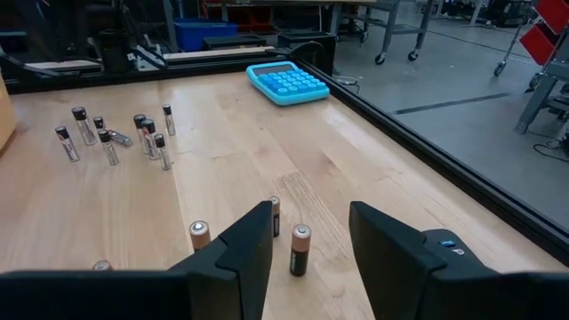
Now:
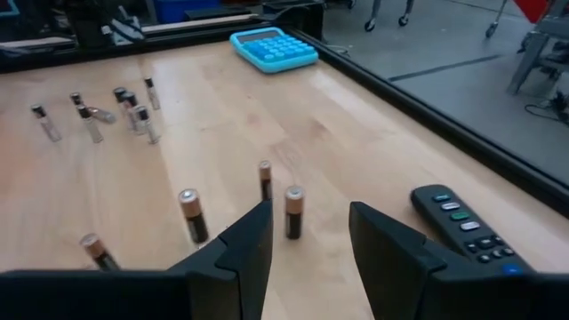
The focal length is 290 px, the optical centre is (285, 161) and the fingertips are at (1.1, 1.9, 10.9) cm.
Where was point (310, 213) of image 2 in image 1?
[315, 251]
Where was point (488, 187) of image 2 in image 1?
[493, 233]
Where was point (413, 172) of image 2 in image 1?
[419, 213]
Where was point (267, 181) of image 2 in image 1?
[276, 217]
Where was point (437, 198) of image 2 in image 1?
[443, 244]
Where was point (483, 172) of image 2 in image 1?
[487, 216]
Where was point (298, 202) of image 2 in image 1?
[304, 240]
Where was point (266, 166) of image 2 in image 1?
[275, 202]
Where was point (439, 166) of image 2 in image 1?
[444, 209]
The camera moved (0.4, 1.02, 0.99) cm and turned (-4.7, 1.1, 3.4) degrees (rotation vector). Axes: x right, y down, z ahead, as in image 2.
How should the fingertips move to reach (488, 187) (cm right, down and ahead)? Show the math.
Match in image 1: (493, 233)
Lens distortion: small
With the camera's turn undone = (493, 233) rotated by (4.7, -1.1, -3.4) degrees = (485, 196)
Shift in y = 196 - 187 = 9 px, too small to triangulate
Depth by eye: about 27.3 cm
Right of the camera: about 19.4 cm
Down from the camera: about 2.5 cm
From the fingertips = (right, down, depth) - fingertips = (19.4, 2.5, 27.3) - (1.1, 1.9, 10.9) = (18.3, 0.6, 16.4) cm
Between the fingers? no
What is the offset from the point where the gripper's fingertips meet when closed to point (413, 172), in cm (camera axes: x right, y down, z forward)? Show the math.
Match in image 1: (419, 213)
Lens distortion: small
With the camera's turn undone = (419, 213) rotated by (4.7, -1.1, -3.4) degrees = (413, 181)
Shift in y = 181 - 172 = 9 px, too small to triangulate
Depth by eye: about 29.0 cm
Right of the camera = (x - centre x) * depth / focal length = (413 - 285) * 29.0 / 290 = 12.8 cm
Down from the camera = (y - centre y) * depth / focal length = (172 - 161) * 29.0 / 290 = 1.1 cm
From the fingertips = (right, down, depth) - fingertips = (12.8, 1.1, 29.0) - (1.1, 1.9, 10.9) = (11.7, -0.8, 18.1) cm
Between the fingers? no
